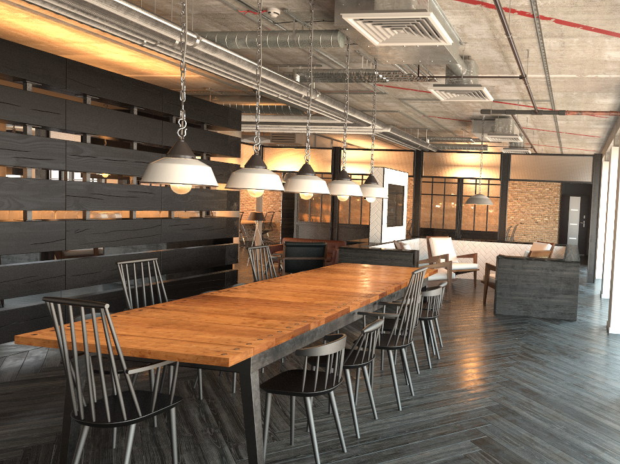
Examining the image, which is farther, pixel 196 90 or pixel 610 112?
pixel 196 90

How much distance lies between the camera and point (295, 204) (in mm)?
14480

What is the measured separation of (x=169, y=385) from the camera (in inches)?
160

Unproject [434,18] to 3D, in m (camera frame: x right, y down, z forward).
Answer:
(0.79, -1.40, 3.43)

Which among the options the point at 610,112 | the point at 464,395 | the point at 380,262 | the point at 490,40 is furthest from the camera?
the point at 380,262

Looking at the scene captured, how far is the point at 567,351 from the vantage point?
5171 mm

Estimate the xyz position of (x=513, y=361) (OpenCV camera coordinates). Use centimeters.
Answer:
(194, 128, 490)

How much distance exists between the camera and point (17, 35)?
686 centimetres

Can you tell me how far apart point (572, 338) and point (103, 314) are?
197 inches

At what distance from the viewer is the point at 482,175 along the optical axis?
11.2m

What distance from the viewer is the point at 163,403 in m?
2.99

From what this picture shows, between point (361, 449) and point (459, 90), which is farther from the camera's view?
point (459, 90)

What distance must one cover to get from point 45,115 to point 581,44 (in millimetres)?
5001

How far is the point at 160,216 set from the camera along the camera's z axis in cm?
850

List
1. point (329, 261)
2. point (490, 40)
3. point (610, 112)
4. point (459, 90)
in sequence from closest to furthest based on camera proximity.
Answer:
1. point (490, 40)
2. point (459, 90)
3. point (610, 112)
4. point (329, 261)

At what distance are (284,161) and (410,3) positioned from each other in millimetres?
9909

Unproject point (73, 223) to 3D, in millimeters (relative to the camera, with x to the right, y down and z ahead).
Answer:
(-2196, -74, 6176)

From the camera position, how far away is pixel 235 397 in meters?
4.35

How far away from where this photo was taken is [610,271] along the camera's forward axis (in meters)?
8.27

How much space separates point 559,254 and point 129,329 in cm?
875

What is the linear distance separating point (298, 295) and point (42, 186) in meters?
2.95

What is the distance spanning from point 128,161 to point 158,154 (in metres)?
0.45
